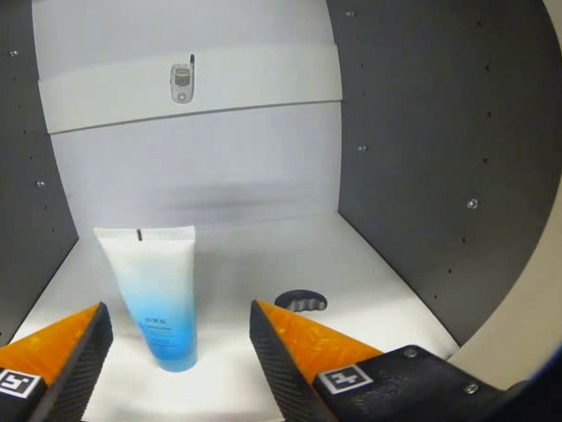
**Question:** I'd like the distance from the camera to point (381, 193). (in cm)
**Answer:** Estimated at 30.0 cm.

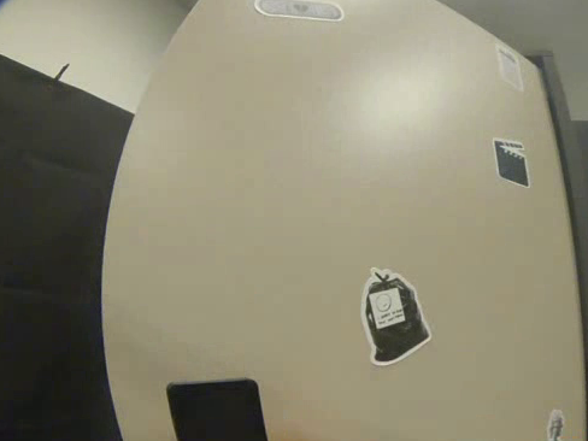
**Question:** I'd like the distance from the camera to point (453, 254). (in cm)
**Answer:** Estimated at 20.5 cm.

